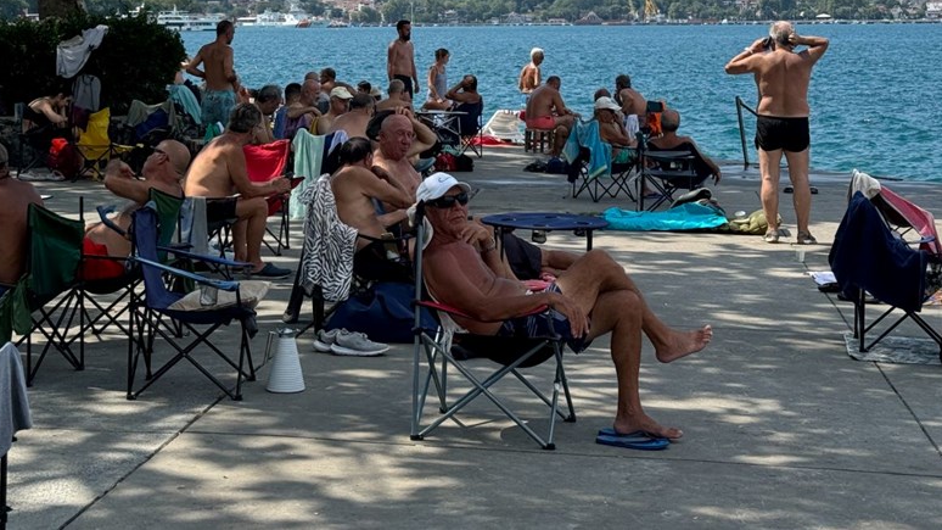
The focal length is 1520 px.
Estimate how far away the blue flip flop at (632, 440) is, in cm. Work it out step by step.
Edges: (596, 435), (669, 445)
True span ≈ 30.0 cm
Apparent span = √((669 − 596)² + (445 − 435)²) = 74 px
Depth = focal length × true span / apparent span = 1520 × 30.0 / 74 = 616.2 cm
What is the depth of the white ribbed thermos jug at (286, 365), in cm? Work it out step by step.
Edges: (281, 329), (292, 393)
True span ≈ 30.2 cm
Apparent span = √((292 − 281)² + (393 − 329)²) = 65 px
Depth = focal length × true span / apparent span = 1520 × 30.2 / 65 = 706.2 cm
